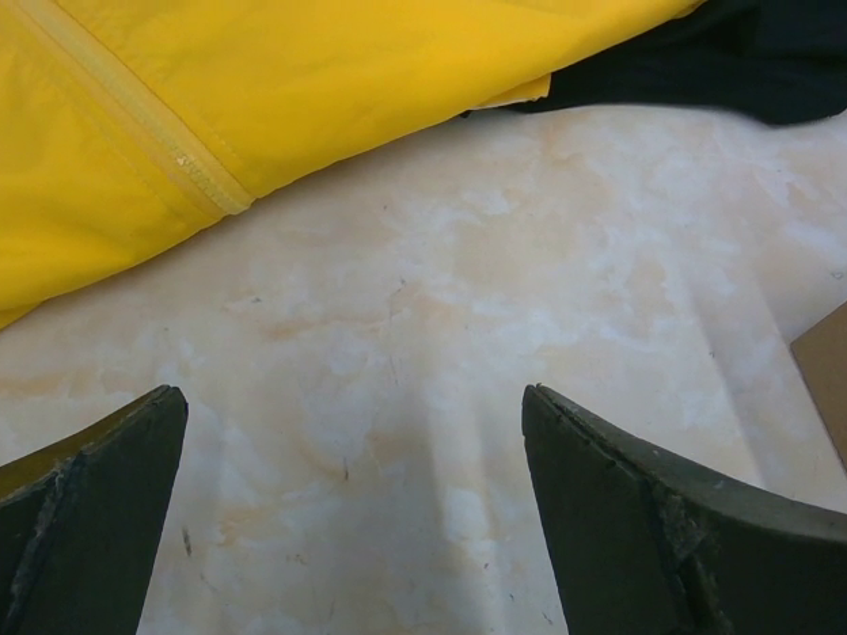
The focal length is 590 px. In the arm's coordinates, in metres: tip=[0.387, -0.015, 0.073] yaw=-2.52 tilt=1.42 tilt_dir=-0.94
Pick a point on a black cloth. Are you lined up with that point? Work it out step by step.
Black cloth: at (778, 60)
Spot straight below the gripper: (363, 470)
Error right in the picture ~ 0.193 m
Error up in the picture ~ 0.180 m
Picture right, in the arm's axes = (cos(yaw), sin(yaw)) = (cos(-2.52), sin(-2.52)) = (-0.813, -0.582)
Picture up, in the arm's axes = (-sin(yaw), cos(yaw)) = (0.582, -0.813)
Move = error right * picture right + error up * picture up = 0.193 * (-0.813, -0.582) + 0.180 * (0.582, -0.813) = (-0.052, -0.259) m
Target = tip + move = (0.387, -0.015) + (-0.052, -0.259) = (0.335, -0.274) m
Length of the move = sqrt((-0.052)**2 + (-0.259)**2) = 0.264 m
Lined up (within 0.02 m)? 0.264 >= 0.02, so no
